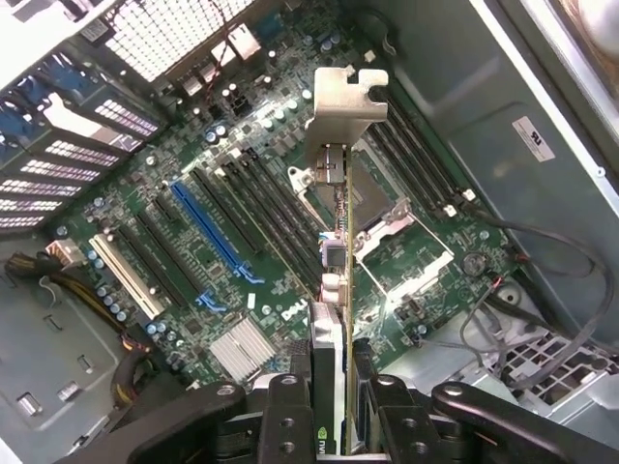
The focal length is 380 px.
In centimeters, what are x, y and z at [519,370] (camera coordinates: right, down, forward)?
(18.3, 11.6, 32.6)

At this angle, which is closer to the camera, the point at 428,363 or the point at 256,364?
the point at 256,364

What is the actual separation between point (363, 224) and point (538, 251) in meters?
0.145

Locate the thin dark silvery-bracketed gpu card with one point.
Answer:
(341, 194)

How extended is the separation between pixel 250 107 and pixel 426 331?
250 millimetres

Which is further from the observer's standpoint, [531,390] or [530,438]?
[531,390]

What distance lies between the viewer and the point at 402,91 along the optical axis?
0.328 meters

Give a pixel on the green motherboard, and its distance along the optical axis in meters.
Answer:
[144, 204], 0.331 meters

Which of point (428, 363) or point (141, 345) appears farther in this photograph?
point (428, 363)

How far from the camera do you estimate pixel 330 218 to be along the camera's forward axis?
0.334 meters

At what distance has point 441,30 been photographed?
23.7 cm

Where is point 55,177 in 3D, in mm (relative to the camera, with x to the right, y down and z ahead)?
(-182, -43, 272)

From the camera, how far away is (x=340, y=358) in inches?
5.31

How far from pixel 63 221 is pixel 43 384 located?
0.488ft

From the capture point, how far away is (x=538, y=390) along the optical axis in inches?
11.60

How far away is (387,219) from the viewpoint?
1.083 ft

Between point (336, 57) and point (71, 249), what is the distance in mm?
276

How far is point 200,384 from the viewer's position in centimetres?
34.1

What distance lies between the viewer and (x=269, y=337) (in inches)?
13.38
